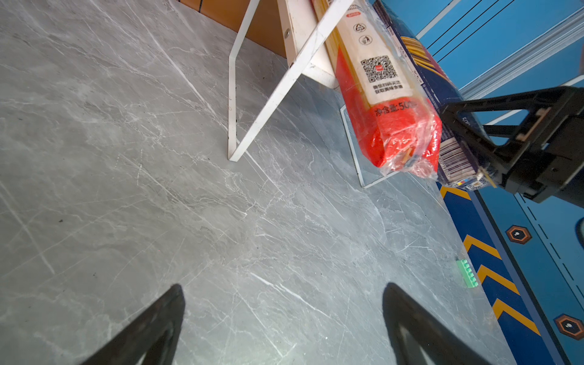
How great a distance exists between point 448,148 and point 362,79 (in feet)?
0.41

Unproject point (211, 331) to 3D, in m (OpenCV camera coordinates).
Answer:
(-0.070, 0.138, 0.198)

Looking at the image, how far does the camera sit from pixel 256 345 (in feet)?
0.70

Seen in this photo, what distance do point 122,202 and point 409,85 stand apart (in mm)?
274

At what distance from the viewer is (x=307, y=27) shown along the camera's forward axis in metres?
0.20

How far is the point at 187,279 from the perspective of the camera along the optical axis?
0.667 ft

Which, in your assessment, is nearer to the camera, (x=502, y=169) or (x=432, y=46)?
(x=502, y=169)

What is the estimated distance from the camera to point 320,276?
287mm

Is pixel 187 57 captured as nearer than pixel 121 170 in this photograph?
No

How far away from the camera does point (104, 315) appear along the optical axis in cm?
16.5

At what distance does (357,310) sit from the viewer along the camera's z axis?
297 mm

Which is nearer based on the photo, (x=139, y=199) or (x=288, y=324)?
(x=139, y=199)

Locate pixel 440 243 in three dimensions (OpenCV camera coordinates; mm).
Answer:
(398, 153, 520)

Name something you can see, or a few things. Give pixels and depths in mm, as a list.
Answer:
- small green block (467, 272): 507 mm

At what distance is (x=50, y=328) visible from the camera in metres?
0.15

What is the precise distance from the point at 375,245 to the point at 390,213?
4.23 inches

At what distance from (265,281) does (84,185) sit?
0.20 meters

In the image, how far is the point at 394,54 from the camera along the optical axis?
0.566 ft
